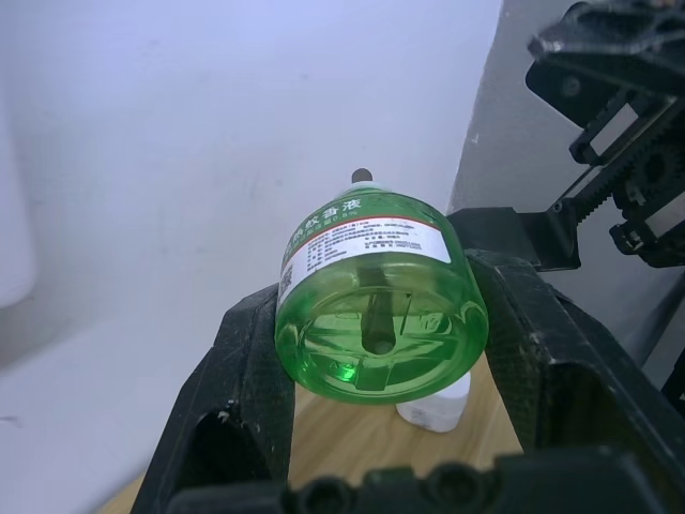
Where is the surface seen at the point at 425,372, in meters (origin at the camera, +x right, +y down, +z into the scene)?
(0.018, 0.025, 0.092)

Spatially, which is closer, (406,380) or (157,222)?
(406,380)

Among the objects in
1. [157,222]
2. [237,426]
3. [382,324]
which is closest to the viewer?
[237,426]

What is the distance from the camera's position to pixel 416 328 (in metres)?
0.084

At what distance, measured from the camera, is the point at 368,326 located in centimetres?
8.3

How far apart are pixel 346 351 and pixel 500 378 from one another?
0.031 m

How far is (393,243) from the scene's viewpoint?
81mm

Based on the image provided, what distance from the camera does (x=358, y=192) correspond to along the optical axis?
10.0 cm

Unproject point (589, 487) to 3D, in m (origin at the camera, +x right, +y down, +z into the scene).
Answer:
(0.030, 0.028, 0.051)

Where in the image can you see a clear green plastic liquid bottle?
(377, 291)

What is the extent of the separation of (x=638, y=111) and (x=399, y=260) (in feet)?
0.347

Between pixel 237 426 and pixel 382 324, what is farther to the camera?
pixel 382 324

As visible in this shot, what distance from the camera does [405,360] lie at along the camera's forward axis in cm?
9.0

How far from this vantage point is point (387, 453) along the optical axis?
367 millimetres

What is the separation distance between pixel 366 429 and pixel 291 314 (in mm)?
340

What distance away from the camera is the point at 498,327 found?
0.080 m

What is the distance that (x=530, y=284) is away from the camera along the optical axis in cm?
7.9
